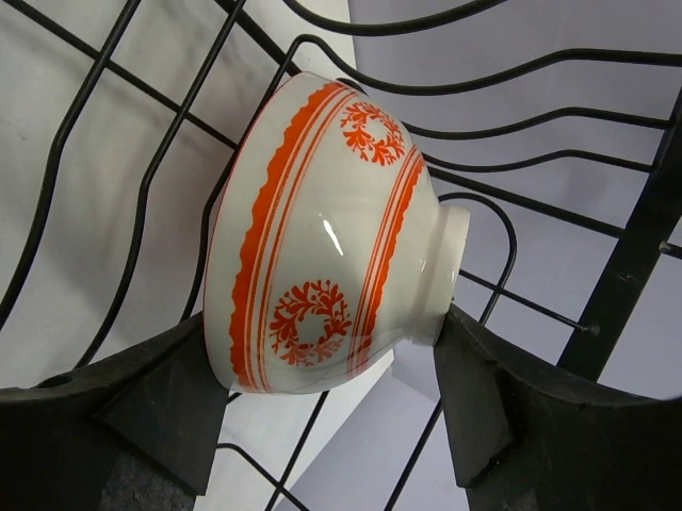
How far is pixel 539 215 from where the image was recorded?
0.676 feet

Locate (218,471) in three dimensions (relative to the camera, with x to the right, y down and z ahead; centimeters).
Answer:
(-2.9, 4.9, 9.3)

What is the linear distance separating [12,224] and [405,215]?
0.370ft

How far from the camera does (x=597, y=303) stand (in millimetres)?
165

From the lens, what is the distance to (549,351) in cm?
26.5

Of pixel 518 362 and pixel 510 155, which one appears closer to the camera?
pixel 518 362

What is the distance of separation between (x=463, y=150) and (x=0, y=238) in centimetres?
18.3

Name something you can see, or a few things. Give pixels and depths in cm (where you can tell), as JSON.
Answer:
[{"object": "rack wires", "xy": [629, 256]}, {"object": "orange-and-white patterned bowl", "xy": [320, 234], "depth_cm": 9.2}]

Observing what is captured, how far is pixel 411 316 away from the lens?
0.116 meters

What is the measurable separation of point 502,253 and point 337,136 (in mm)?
168

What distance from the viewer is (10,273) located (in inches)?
4.90

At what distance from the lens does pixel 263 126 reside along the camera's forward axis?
9.4cm

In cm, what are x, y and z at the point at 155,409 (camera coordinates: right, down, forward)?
(-3.0, 2.4, 6.4)

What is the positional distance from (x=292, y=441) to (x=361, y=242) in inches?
10.47

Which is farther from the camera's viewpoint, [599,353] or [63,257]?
[599,353]

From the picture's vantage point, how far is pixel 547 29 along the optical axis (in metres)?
0.148

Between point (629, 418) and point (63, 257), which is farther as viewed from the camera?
point (63, 257)

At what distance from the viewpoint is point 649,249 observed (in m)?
0.159
